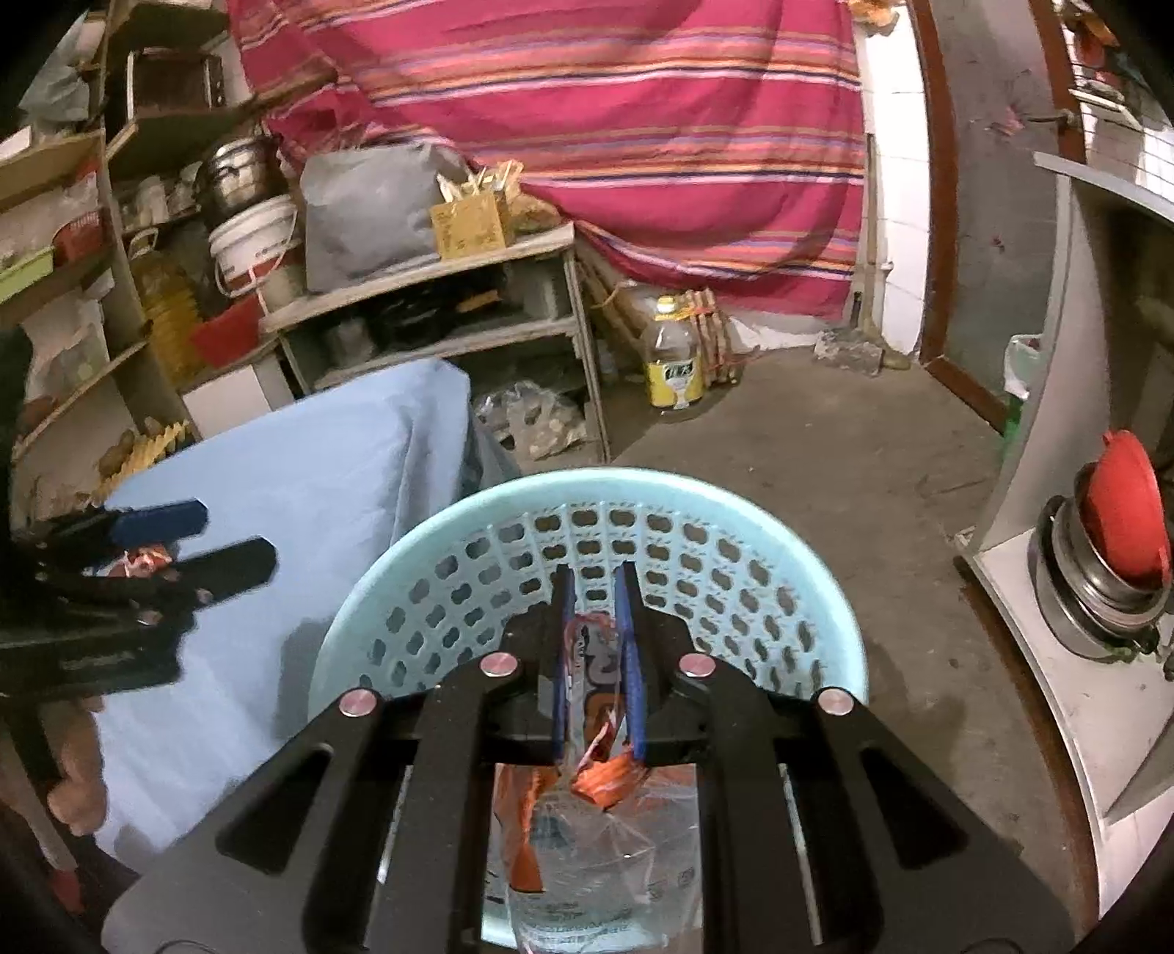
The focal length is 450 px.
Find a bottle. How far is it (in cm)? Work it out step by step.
Location: (674, 376)
Edge pixels: (663, 295), (679, 409)
Size in pixels = sqrt((679 - 663)**2 + (409 - 295)**2) = 115 px
Real size ~ 31.2 cm
Depth = focal length * real size / size in pixels = 450 * 31.2 / 115 = 122.1 cm
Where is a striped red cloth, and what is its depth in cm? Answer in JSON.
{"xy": [698, 133], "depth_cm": 98.5}
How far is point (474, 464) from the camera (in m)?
0.44
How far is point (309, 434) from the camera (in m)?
0.44
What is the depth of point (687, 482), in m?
0.25
